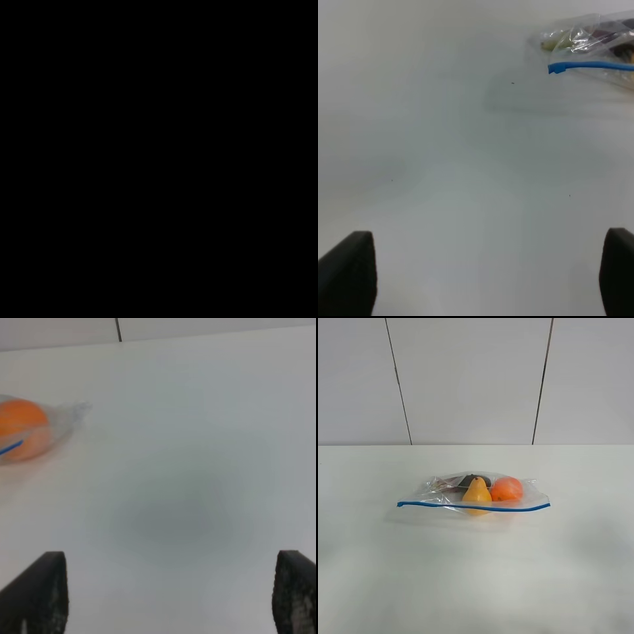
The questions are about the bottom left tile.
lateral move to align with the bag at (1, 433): Left 19.0 cm.
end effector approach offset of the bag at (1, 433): 37.2 cm.
